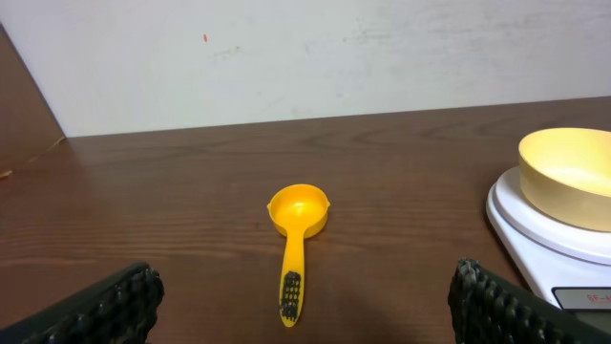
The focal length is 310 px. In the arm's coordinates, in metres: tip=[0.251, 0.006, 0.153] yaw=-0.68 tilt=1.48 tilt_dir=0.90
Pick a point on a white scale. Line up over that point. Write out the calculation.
White scale: at (560, 252)
Going straight down, the gripper lands: below the image
Gap right in the image ≈ 0.203 m
Gap up in the image ≈ 0.122 m
Image right, in the arm's axes = (cos(yaw), sin(yaw)) = (cos(-0.68), sin(-0.68)) = (0.778, -0.629)
Image up, in the arm's axes = (-sin(yaw), cos(yaw)) = (0.629, 0.778)
Move = gap right × image right + gap up × image up = 0.203 × (0.778, -0.629) + 0.122 × (0.629, 0.778) = (0.235, -0.033) m
Goal = tip + move = (0.251, 0.006) + (0.235, -0.033) = (0.486, -0.027) m
Distance to move = √(0.235² + (-0.033)²) = 0.237 m
Lined up before the move (within 0.02 m)? 0.237 ≥ 0.02, so no
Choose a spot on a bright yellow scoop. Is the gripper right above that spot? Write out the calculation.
Bright yellow scoop: at (298, 206)
Going straight down, the gripper lands: below the image
Gap right in the image ≈ -0.023 m
Gap up in the image ≈ 0.221 m
Image right, in the arm's axes = (cos(yaw), sin(yaw)) = (cos(-0.68), sin(-0.68)) = (0.778, -0.629)
Image up, in the arm's axes = (-sin(yaw), cos(yaw)) = (0.629, 0.778)
Move = gap right × image right + gap up × image up = -0.023 × (0.778, -0.629) + 0.221 × (0.629, 0.778) = (0.121, 0.186) m
Goal = tip + move = (0.251, 0.006) + (0.121, 0.186) = (0.372, 0.192) m
Distance to move = √(0.121² + 0.186²) = 0.222 m
Lined up (within 0.02 m)? 0.222 ≥ 0.02, so no
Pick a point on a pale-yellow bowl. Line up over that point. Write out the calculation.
Pale-yellow bowl: at (565, 153)
Going straight down, the gripper lands: below the image
Gap right in the image ≈ 0.258 m
Gap up in the image ≈ 0.217 m
Image right, in the arm's axes = (cos(yaw), sin(yaw)) = (cos(-0.68), sin(-0.68)) = (0.778, -0.629)
Image up, in the arm's axes = (-sin(yaw), cos(yaw)) = (0.629, 0.778)
Move = gap right × image right + gap up × image up = 0.258 × (0.778, -0.629) + 0.217 × (0.629, 0.778) = (0.337, 0.007) m
Goal = tip + move = (0.251, 0.006) + (0.337, 0.007) = (0.588, 0.013) m
Distance to move = √(0.337² + 0.007²) = 0.337 m
Lined up before the move (within 0.02 m)? 0.337 ≥ 0.02, so no
